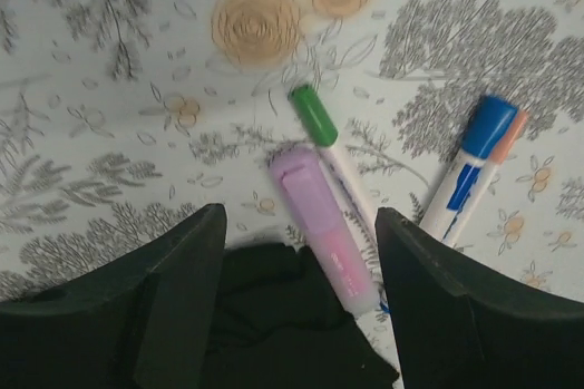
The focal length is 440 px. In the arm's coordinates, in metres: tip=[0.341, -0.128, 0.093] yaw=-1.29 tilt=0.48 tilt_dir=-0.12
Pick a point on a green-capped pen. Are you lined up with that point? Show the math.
Green-capped pen: at (317, 117)
Where the gripper would land: (270, 134)
Gap right in the image ≈ 0.021 m
Gap up in the image ≈ 0.009 m
Image right, in the arm's axes = (cos(yaw), sin(yaw)) = (cos(-1.29), sin(-1.29)) = (0.277, -0.961)
Image up, in the arm's axes = (-sin(yaw), cos(yaw)) = (0.961, 0.277)
Move = gap right × image right + gap up × image up = 0.021 × (0.277, -0.961) + 0.009 × (0.961, 0.277) = (0.014, -0.018) m
Goal = tip + move = (0.341, -0.128) + (0.014, -0.018) = (0.355, -0.146) m
Distance to move = √(0.014² + (-0.018)²) = 0.023 m
Lined up (within 0.02 m)? 0.023 ≥ 0.02, so no
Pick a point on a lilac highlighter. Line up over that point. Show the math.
Lilac highlighter: at (323, 239)
Where the gripper would land: (270, 134)
Gap right in the image ≈ 0.025 m
Gap up in the image ≈ -0.057 m
Image right, in the arm's axes = (cos(yaw), sin(yaw)) = (cos(-1.29), sin(-1.29)) = (0.277, -0.961)
Image up, in the arm's axes = (-sin(yaw), cos(yaw)) = (0.961, 0.277)
Move = gap right × image right + gap up × image up = 0.025 × (0.277, -0.961) + (-0.057) × (0.961, 0.277) = (-0.048, -0.040) m
Goal = tip + move = (0.341, -0.128) + (-0.048, -0.040) = (0.293, -0.168) m
Distance to move = √((-0.048)² + (-0.040)²) = 0.062 m
Lined up already (within 0.02 m)? 0.062 ≥ 0.02, so no
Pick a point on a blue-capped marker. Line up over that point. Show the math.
Blue-capped marker: at (477, 153)
Where the gripper would land: (270, 134)
Gap right in the image ≈ 0.106 m
Gap up in the image ≈ -0.013 m
Image right, in the arm's axes = (cos(yaw), sin(yaw)) = (cos(-1.29), sin(-1.29)) = (0.277, -0.961)
Image up, in the arm's axes = (-sin(yaw), cos(yaw)) = (0.961, 0.277)
Move = gap right × image right + gap up × image up = 0.106 × (0.277, -0.961) + (-0.013) × (0.961, 0.277) = (0.017, -0.105) m
Goal = tip + move = (0.341, -0.128) + (0.017, -0.105) = (0.358, -0.233) m
Distance to move = √(0.017² + (-0.105)²) = 0.106 m
Lined up already (within 0.02 m)? 0.106 ≥ 0.02, so no
